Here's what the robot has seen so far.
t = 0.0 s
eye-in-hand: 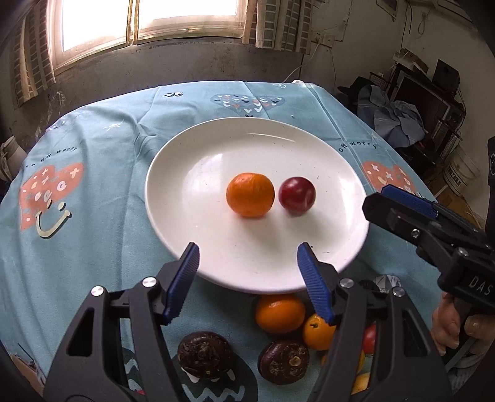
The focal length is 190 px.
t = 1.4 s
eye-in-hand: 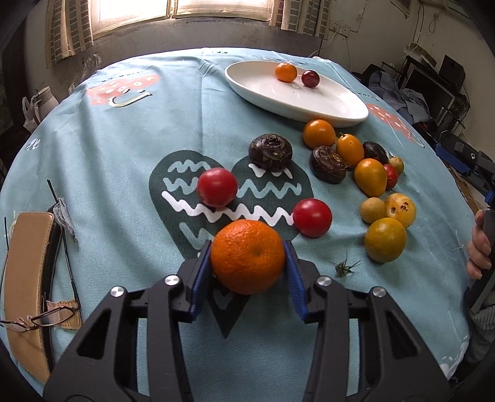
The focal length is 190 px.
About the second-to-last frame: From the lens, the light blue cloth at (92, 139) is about 9.5 inches away.
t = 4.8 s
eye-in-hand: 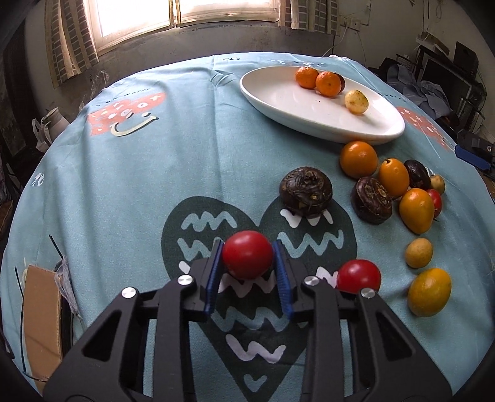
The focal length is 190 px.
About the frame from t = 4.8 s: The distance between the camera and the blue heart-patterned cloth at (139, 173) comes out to 6.4 inches.
